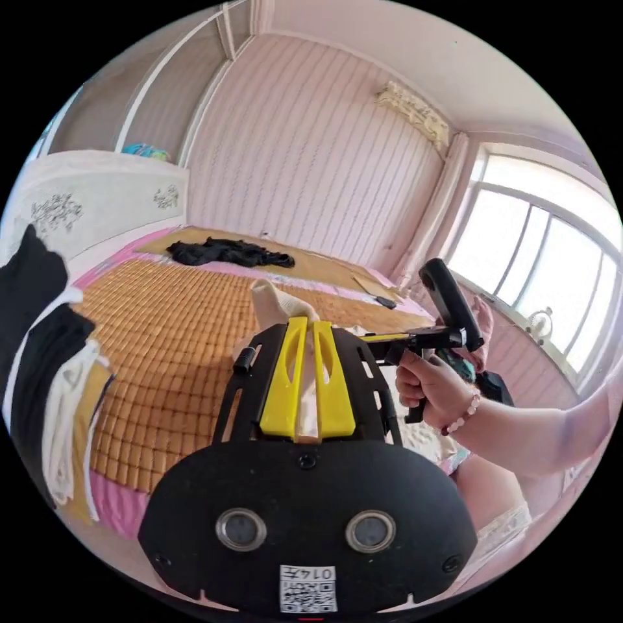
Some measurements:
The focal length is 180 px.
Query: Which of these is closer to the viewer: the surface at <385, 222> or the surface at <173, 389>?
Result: the surface at <173, 389>
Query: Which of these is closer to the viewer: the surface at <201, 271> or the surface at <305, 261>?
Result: the surface at <201, 271>
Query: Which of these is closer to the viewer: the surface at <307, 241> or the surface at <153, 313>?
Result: the surface at <153, 313>
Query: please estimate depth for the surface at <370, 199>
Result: 1.90 m
